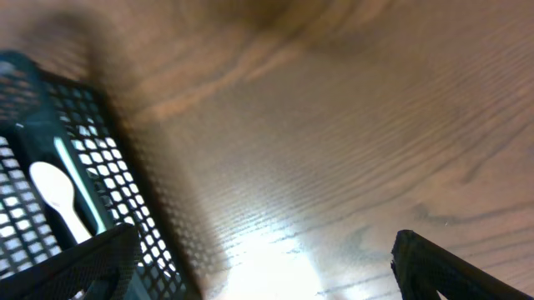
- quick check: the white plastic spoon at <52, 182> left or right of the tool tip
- Left
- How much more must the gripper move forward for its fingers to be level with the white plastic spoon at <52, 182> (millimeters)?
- Roughly 163 mm
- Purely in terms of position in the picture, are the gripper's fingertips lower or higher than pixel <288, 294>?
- Higher
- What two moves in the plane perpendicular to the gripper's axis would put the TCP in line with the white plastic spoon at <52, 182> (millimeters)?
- Left 219 mm, then down 75 mm
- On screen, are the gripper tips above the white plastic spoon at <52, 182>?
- No
